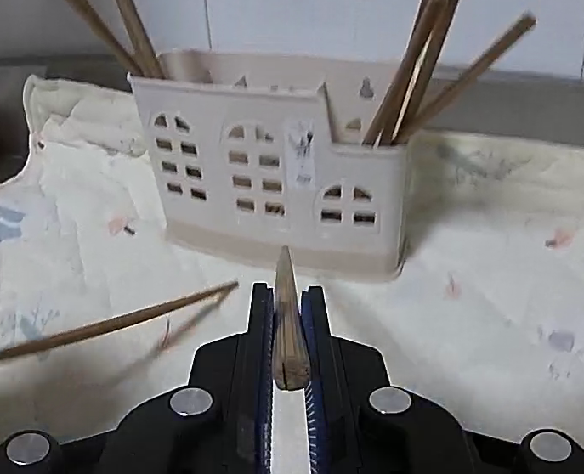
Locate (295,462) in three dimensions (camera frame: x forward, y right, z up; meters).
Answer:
(0.263, 0.002, -0.121)

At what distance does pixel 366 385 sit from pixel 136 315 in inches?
11.50

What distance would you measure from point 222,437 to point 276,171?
272mm

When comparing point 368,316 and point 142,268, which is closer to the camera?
point 368,316

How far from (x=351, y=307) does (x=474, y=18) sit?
0.244m

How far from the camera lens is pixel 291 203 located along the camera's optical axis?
0.351 metres

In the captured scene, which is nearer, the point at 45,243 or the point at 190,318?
the point at 190,318

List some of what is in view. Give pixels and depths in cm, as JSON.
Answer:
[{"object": "beige utensil holder", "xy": [276, 177], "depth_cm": 34.2}, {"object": "pale cloth", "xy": [536, 272], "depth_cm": 36.3}]

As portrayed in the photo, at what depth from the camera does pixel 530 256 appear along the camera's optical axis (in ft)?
1.236

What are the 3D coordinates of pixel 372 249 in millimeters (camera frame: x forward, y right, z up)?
(359, 56, -9)

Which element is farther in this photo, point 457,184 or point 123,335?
point 457,184

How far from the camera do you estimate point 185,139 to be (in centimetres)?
35.1

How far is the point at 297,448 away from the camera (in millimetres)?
270

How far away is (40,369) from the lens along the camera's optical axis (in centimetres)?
31.6

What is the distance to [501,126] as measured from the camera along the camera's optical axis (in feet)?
1.289

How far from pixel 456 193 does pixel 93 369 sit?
309mm

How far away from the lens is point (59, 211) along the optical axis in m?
0.453

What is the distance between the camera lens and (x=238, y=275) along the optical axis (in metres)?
0.388
